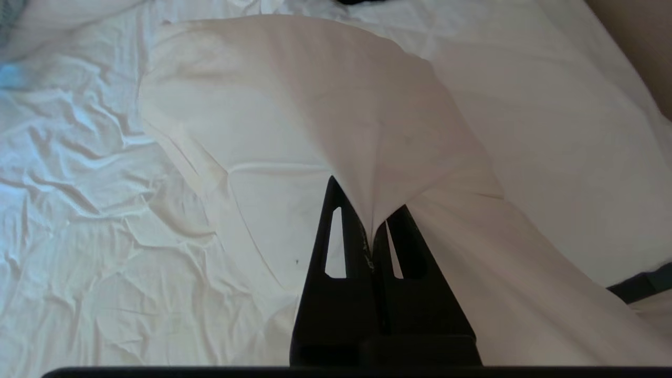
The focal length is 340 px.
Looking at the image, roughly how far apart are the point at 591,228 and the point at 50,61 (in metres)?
1.373

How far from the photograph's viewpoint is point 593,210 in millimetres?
514

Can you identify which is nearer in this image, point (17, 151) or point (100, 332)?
point (100, 332)

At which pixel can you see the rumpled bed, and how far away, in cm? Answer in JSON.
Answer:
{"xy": [79, 221], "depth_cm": 76.6}

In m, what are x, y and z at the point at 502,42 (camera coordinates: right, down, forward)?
(0.317, -0.282, 0.643)

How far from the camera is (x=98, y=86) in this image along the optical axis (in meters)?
0.893

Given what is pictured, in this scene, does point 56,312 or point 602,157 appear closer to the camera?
point 602,157

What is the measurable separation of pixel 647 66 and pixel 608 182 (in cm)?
28.6

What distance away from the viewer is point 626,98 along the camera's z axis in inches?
21.78

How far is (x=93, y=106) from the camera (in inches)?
34.41

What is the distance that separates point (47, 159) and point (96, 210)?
0.245 m

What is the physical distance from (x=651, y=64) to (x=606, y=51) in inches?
4.21

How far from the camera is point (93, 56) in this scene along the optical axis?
93.3 cm

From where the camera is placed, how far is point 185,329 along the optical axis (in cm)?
62.0

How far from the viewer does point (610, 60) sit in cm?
58.6

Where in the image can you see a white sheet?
(325, 105)

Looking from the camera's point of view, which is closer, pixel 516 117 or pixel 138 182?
pixel 516 117

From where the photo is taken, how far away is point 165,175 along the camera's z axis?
74.1cm

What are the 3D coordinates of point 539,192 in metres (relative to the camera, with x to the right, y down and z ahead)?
(0.328, 0.005, 0.542)
